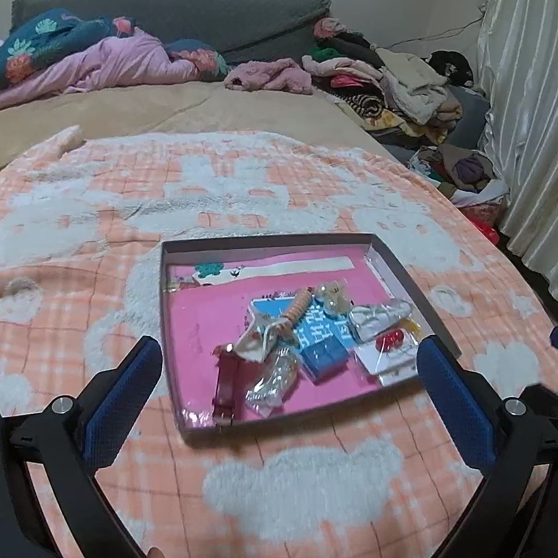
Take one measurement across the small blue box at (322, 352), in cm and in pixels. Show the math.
Real span: about 3.4 cm
Edges: (317, 342), (333, 373)
Span in pixels = sqrt((333 - 317)^2 + (373 - 342)^2) = 35 px
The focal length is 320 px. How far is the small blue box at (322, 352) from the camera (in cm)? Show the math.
Distance from the camera = focal length * real span / span in pixels = 320 * 3.4 / 35 = 31.1 cm
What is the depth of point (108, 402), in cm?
7.0
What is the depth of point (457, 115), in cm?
156.3
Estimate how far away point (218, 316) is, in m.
0.331
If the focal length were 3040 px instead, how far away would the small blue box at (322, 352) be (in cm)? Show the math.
Distance from the camera = focal length * real span / span in pixels = 3040 * 3.4 / 35 = 295.3 cm
